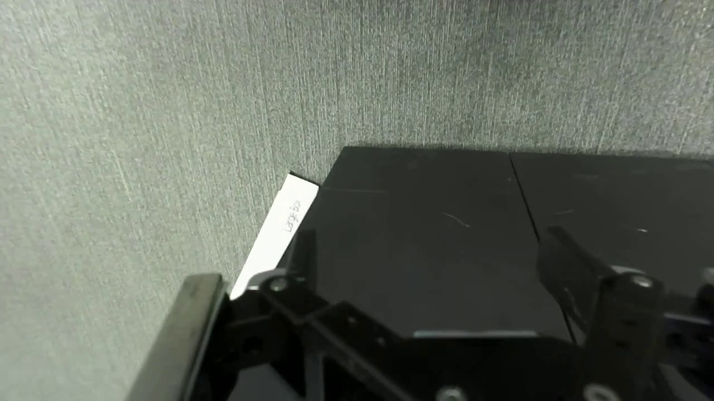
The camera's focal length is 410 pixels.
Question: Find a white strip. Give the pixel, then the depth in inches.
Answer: [279, 228], 38.6 inches

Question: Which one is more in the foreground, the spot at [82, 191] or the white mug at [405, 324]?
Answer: I can't see the white mug here.

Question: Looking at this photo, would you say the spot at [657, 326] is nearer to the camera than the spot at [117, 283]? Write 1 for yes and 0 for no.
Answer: 1

